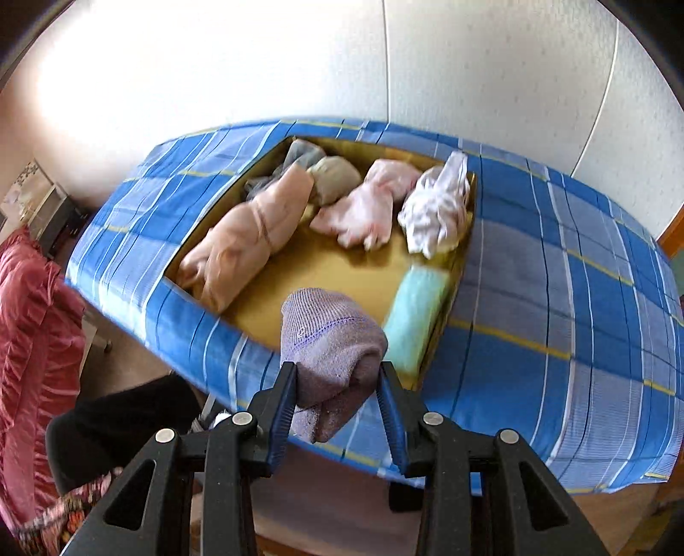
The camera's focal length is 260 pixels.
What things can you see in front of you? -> I can see an open box holding several bundled fabric items, a purplish-grey bundle at my gripper, a plaid tablecloth on a table, and some red fabric off to the left.
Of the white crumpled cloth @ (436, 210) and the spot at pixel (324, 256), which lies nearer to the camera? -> white crumpled cloth @ (436, 210)
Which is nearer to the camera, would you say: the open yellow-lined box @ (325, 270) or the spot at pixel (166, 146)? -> open yellow-lined box @ (325, 270)
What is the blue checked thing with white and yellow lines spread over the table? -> A plaid tablecloth
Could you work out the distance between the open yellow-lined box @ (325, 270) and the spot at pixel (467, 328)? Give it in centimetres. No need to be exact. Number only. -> 16
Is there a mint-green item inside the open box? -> Yes, a mint-green item is lying inside the box.
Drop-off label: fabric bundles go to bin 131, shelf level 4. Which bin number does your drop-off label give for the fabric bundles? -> Bin 131
